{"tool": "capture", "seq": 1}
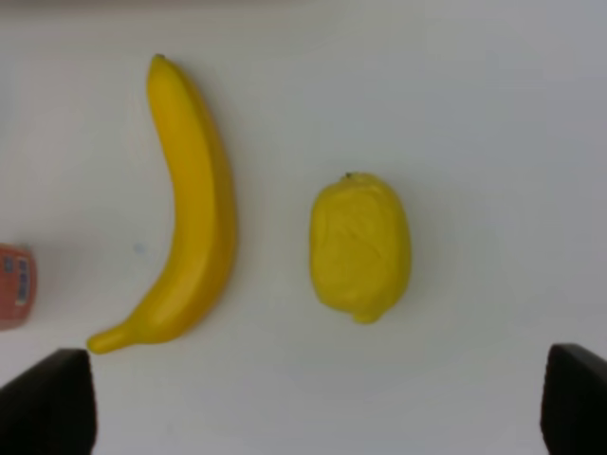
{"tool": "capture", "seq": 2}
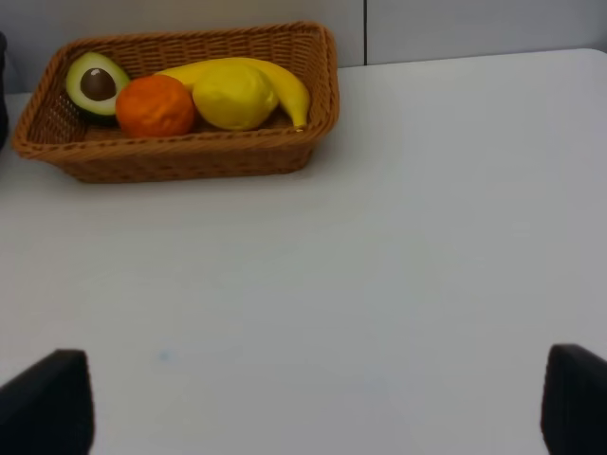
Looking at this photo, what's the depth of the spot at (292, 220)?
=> 51.4 cm
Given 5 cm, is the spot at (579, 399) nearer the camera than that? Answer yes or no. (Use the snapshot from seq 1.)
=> no
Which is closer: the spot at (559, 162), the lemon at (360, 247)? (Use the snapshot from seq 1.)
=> the lemon at (360, 247)
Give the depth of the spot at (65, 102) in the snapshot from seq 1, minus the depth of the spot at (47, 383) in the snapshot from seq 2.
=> 30.4 cm
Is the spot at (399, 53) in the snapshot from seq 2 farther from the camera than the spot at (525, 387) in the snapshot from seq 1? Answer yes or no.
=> yes
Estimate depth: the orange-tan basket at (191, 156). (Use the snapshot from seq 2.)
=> 51.4 cm
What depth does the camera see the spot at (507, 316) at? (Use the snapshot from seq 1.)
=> 34.5 cm
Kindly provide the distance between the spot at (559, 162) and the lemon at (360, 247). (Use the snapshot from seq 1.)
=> 15.1 cm
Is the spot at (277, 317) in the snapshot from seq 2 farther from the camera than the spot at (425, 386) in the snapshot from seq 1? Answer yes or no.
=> yes
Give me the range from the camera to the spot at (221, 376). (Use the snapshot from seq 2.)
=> 41.4 cm
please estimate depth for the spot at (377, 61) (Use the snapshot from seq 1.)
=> 39.1 cm
